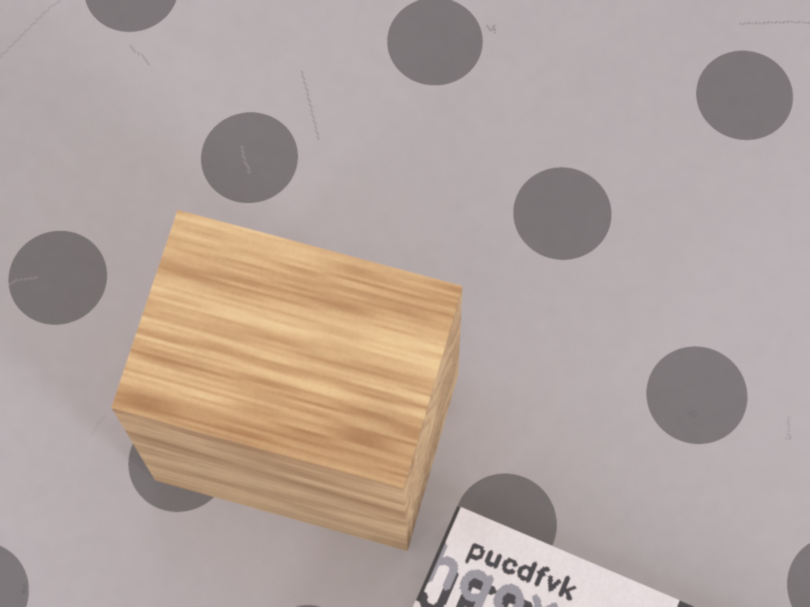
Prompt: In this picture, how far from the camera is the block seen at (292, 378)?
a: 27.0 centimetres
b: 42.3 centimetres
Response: b

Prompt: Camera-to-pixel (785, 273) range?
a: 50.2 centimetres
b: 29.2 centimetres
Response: a

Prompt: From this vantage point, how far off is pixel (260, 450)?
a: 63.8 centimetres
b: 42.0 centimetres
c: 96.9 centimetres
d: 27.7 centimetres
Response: b

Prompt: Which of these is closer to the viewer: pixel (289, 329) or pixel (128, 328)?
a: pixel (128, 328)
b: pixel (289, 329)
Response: b

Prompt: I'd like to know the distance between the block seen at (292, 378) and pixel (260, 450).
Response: 1.6 centimetres.

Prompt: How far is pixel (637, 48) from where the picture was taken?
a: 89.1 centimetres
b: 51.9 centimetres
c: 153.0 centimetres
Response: b

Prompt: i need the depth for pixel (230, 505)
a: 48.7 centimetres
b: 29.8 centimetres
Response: a

